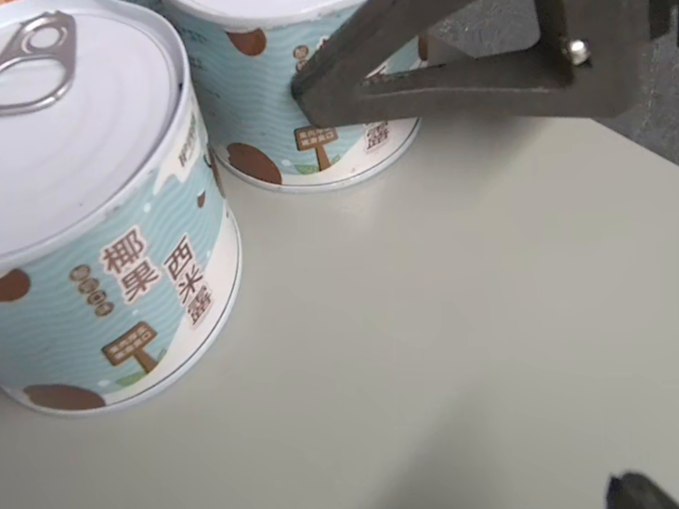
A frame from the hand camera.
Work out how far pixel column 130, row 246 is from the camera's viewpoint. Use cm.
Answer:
approx. 12 centimeters
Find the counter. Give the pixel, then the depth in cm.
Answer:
column 494, row 341, 16 centimeters
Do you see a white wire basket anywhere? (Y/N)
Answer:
N
